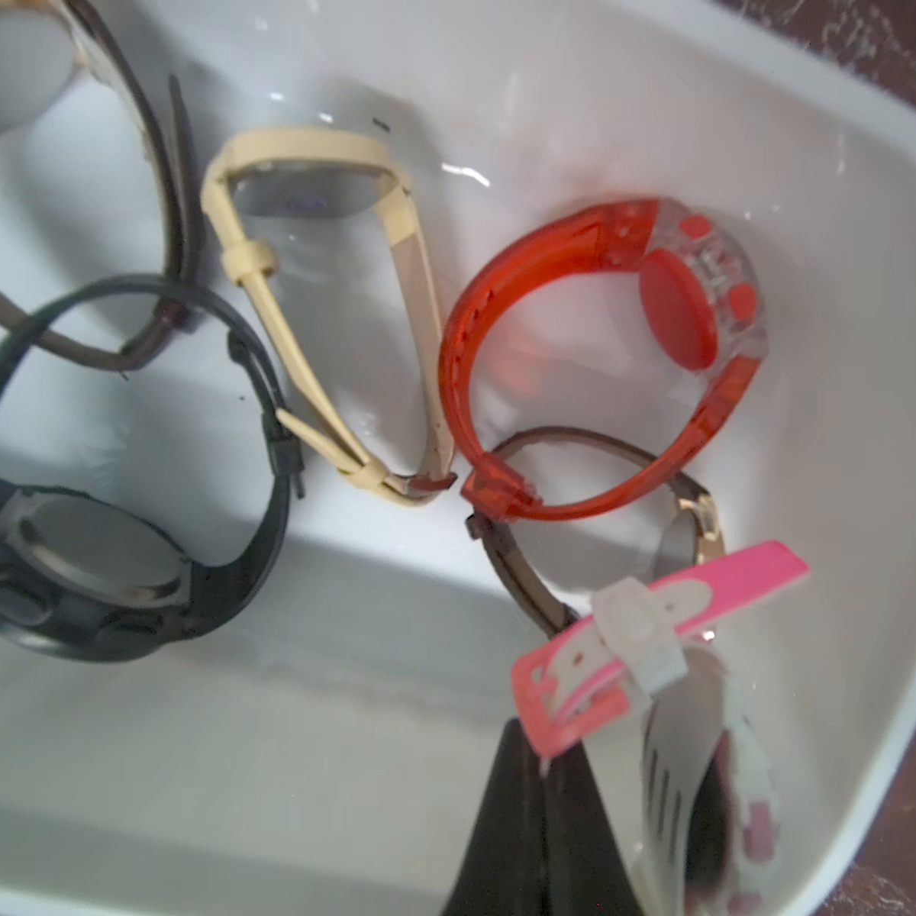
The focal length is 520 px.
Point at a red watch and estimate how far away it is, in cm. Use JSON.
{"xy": [652, 237], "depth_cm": 12.1}
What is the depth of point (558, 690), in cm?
7.9
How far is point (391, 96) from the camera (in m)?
0.116
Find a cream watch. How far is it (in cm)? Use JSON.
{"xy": [306, 173], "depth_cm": 10.2}
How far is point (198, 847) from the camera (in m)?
0.100
